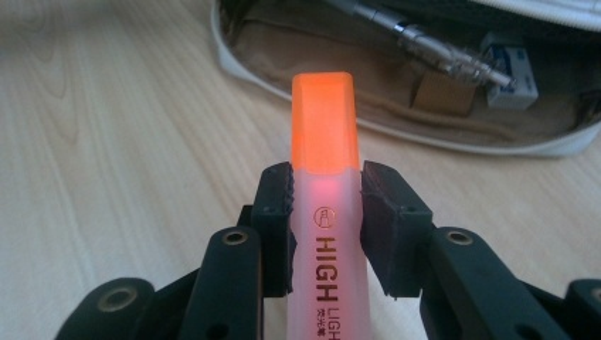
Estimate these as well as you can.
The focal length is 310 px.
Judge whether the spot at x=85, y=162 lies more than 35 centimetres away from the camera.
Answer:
no
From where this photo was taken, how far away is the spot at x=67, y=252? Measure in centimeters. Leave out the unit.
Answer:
15.0
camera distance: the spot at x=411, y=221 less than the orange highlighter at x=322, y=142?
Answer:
yes
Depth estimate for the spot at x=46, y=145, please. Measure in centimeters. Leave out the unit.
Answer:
18.0
